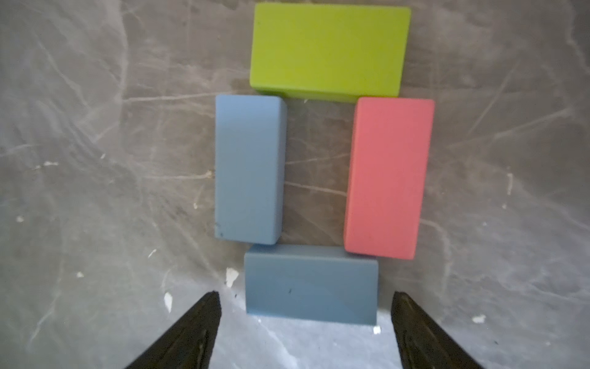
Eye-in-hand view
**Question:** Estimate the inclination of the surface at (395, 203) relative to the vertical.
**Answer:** 89°

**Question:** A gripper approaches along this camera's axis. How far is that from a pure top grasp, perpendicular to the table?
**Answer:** 11°

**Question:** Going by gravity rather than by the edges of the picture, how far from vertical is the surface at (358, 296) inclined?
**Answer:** 88°

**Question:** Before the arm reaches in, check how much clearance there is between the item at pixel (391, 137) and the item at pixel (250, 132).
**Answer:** 1.1 in

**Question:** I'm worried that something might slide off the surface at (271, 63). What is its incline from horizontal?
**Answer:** 2°

